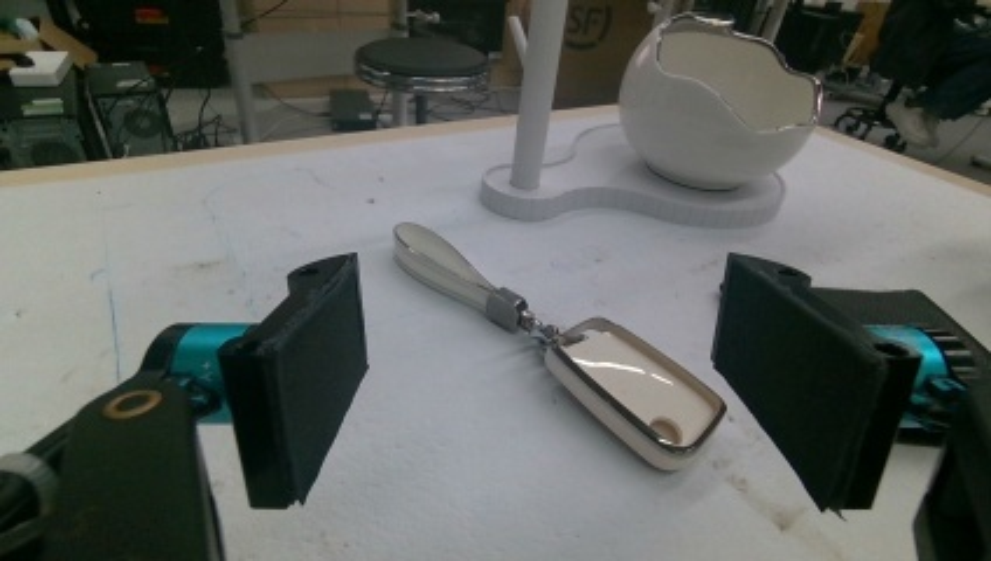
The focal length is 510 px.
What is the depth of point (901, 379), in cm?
6.6
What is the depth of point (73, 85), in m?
1.240
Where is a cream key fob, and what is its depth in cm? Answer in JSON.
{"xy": [641, 393], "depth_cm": 19.6}
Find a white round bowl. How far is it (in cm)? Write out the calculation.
Position in the image: (716, 104)
Edge pixels: (630, 66), (797, 150)
Apparent size = √((797 − 630)² + (150 − 66)²) = 187 px
Actual size ≈ 12.4 cm
Distance = focal length × actual size ÷ apparent size = 510 × 12.4 ÷ 187 = 33.8 cm
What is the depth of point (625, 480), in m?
0.182
